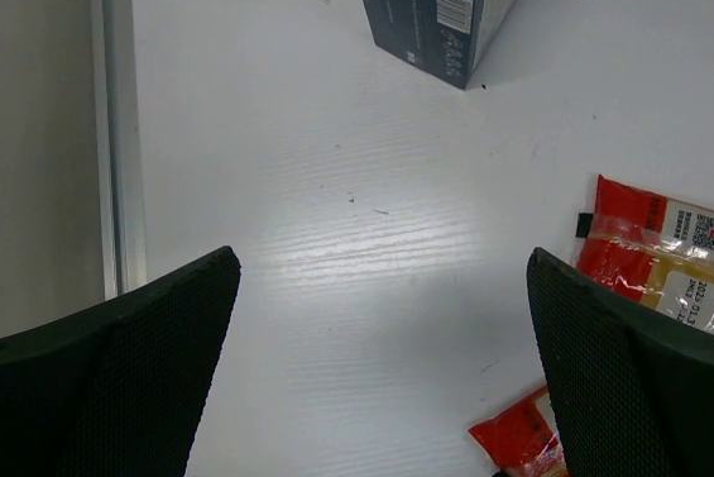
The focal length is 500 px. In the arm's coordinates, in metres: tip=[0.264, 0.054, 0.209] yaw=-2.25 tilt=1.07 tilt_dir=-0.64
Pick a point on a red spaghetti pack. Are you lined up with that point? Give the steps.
Red spaghetti pack: at (521, 438)
Spot straight below the gripper: (412, 275)
Gap right in the image ≈ 0.068 m
Gap up in the image ≈ -0.099 m
Image right, in the arm's axes = (cos(yaw), sin(yaw)) = (cos(-2.25), sin(-2.25)) = (-0.628, -0.778)
Image up, in the arm's axes = (-sin(yaw), cos(yaw)) = (0.778, -0.628)
Move = gap right × image right + gap up × image up = 0.068 × (-0.628, -0.778) + (-0.099) × (0.778, -0.628) = (-0.120, 0.009) m
Target = tip + move = (0.264, 0.054) + (-0.120, 0.009) = (0.144, 0.063) m
Distance to move = √((-0.120)² + 0.009²) = 0.120 m
Lined up (within 0.02 m)? 0.120 ≥ 0.02, so no
